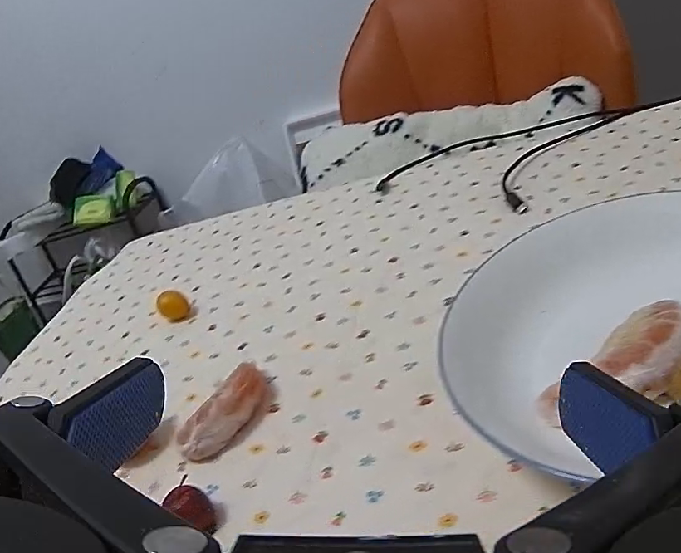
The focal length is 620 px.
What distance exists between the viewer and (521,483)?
24.2 cm

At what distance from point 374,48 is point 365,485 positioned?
814mm

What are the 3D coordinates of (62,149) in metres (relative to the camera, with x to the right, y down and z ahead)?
(-1.000, -0.438, 2.036)

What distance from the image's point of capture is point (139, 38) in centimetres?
178.8

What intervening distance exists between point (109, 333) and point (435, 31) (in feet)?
2.275

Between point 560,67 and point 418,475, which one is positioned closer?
point 418,475

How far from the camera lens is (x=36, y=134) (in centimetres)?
202.1

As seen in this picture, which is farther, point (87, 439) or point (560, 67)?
point (560, 67)

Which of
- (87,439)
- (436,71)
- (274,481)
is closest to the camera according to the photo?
(87,439)

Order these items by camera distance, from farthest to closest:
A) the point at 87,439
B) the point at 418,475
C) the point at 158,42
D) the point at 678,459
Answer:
the point at 158,42 > the point at 418,475 > the point at 87,439 > the point at 678,459

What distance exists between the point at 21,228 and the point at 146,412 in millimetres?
2132

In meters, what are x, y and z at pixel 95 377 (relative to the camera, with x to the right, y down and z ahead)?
(-0.185, 0.079, 0.442)

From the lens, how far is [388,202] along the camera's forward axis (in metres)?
0.547

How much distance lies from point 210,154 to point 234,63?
317 millimetres

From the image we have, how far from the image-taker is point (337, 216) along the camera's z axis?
55.3 centimetres

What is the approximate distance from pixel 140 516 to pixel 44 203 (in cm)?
229.2

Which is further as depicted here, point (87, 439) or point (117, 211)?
point (117, 211)

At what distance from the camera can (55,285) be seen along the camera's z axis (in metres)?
2.257

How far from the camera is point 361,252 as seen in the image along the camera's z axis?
0.478 m

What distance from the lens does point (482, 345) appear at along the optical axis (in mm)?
292

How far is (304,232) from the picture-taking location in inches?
21.48

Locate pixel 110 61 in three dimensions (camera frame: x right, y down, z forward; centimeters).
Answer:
(-75.6, -68.7, 184.0)

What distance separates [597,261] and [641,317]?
0.201 ft
